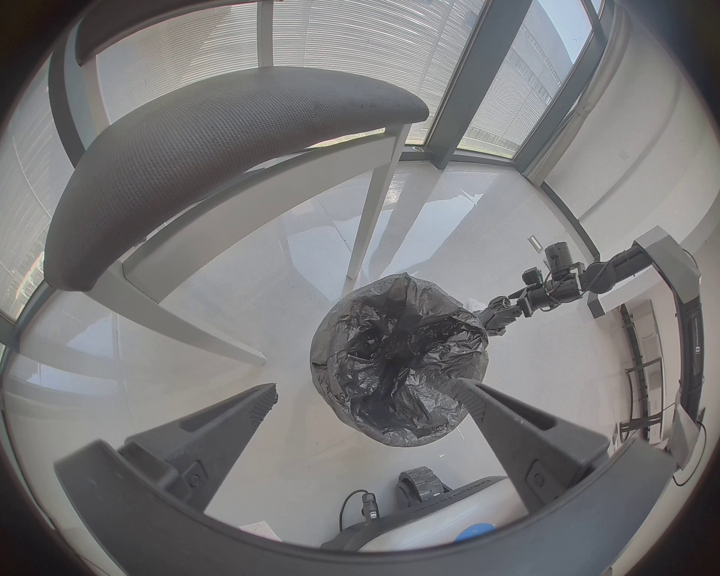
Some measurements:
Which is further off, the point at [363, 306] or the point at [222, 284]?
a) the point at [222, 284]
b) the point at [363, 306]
a
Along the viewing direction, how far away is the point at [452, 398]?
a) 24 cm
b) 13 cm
a
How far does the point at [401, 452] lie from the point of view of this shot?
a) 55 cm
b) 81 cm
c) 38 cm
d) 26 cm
c
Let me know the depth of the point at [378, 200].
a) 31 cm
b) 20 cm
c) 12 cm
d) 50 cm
a
